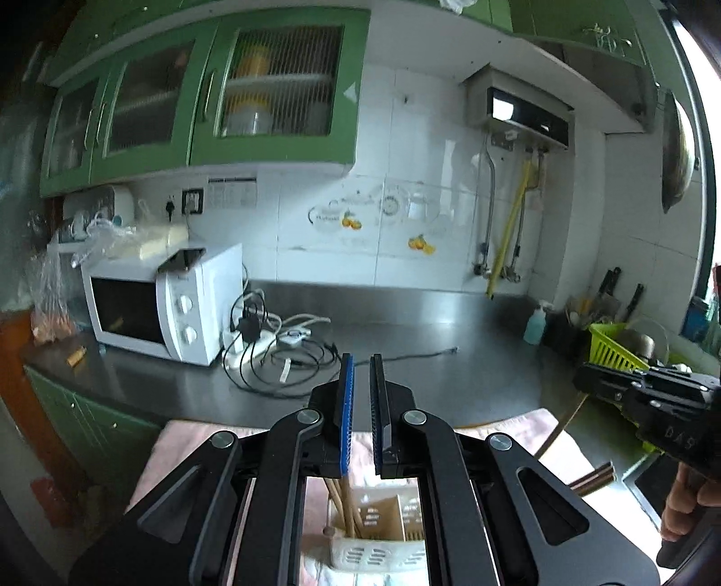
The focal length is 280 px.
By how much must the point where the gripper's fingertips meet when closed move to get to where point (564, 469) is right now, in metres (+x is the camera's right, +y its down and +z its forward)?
(0.370, 0.293, 0.197)

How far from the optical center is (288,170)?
28.72 inches

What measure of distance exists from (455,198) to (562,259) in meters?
0.462

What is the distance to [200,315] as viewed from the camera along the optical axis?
20.93 inches

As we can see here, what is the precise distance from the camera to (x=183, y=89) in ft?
1.306

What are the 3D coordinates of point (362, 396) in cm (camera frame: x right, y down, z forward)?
(-0.1, 22.6, 56.6)

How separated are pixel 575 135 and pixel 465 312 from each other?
82.2 cm

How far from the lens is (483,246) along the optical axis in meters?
0.928

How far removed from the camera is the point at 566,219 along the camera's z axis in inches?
31.05

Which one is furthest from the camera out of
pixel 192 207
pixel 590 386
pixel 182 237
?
pixel 192 207

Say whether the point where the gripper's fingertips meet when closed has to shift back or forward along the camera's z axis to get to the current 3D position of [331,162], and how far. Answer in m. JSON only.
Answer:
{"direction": "forward", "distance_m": 0.381}

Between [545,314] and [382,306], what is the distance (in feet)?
1.990

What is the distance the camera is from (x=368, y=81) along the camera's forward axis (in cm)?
71.3

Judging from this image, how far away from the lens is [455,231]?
0.911 m

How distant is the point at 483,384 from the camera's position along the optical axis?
0.639 m

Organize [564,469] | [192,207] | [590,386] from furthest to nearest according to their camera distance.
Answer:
[192,207]
[564,469]
[590,386]

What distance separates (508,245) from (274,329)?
853 millimetres

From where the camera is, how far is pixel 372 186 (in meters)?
0.837

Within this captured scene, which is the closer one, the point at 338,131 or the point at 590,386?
the point at 590,386

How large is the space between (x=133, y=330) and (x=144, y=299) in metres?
0.116

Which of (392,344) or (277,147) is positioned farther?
(392,344)

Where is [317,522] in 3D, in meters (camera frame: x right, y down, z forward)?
(-0.061, 0.307, 0.270)

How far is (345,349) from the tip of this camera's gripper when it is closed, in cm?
64.5

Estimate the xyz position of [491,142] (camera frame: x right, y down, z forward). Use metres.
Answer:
(0.456, -0.529, 0.812)

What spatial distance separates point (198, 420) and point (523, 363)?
87.6 cm

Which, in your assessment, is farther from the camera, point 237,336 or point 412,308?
point 412,308

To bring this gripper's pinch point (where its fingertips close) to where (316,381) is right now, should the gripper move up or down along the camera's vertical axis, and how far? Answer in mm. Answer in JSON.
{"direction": "down", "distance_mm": 171}
